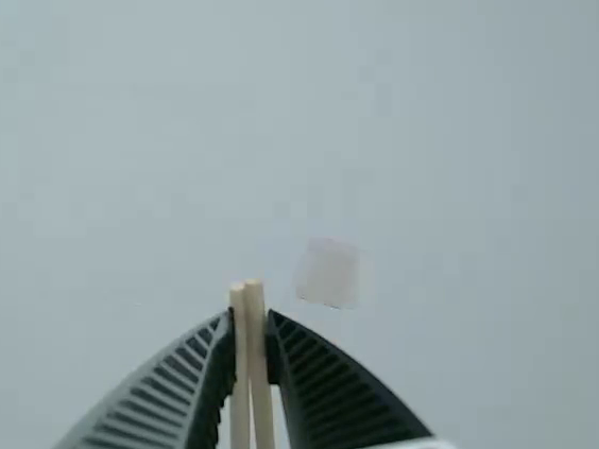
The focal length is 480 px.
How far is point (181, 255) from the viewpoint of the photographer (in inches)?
15.74

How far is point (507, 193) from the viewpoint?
1.593 ft

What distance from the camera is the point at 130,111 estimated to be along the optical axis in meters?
0.405

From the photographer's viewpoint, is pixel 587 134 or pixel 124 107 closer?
pixel 124 107

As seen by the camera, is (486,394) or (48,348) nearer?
(48,348)

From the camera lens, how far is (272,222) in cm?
42.4

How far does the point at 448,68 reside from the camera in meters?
0.480

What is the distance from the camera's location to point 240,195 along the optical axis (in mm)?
419

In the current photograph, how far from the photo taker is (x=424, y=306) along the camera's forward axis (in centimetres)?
45.5

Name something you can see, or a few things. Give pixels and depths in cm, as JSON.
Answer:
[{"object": "pale wall", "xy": [164, 108], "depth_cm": 41.2}]

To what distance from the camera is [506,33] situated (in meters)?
0.492

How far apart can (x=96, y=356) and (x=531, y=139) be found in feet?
1.493

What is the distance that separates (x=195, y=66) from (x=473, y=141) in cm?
27.5

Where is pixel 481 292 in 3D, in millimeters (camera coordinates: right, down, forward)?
(177, 66, 471)

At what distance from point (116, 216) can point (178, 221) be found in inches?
1.96

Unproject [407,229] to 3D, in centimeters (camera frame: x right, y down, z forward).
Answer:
(10.2, 0.5, 45.8)

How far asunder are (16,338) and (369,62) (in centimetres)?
38.3
